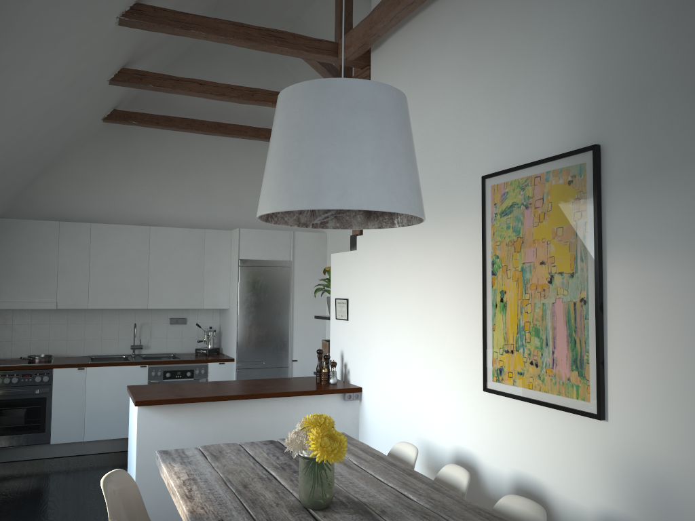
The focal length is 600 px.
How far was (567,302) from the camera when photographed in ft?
8.96

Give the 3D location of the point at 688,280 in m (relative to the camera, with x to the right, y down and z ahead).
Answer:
(1.26, 0.07, 2.23)

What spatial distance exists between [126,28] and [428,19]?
2233 millimetres

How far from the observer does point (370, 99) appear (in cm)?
226

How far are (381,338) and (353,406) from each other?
661 mm

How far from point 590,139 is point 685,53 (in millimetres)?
515

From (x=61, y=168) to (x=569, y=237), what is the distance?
5842mm

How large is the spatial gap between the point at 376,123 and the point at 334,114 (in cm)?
16

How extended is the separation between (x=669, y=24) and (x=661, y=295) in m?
1.05

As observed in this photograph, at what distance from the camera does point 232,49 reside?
24.8 feet

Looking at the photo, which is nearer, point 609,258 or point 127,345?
point 609,258

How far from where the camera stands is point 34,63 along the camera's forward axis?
3.50 metres

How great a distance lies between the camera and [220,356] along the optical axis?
683 centimetres

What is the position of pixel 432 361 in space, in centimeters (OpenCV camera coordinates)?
(54, 64, 379)

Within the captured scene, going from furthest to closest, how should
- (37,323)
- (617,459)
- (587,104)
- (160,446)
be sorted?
(37,323), (160,446), (587,104), (617,459)

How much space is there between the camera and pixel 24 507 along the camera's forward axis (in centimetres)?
457

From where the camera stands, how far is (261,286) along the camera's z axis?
22.2 feet

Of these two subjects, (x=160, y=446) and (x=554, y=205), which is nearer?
(x=554, y=205)

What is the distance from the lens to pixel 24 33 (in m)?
3.04

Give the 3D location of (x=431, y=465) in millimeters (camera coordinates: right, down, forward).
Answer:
(525, 1285, 3768)

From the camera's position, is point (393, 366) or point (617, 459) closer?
point (617, 459)

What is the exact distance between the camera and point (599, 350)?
2554 millimetres

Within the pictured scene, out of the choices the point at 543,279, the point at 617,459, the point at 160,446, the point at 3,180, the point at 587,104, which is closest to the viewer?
the point at 617,459
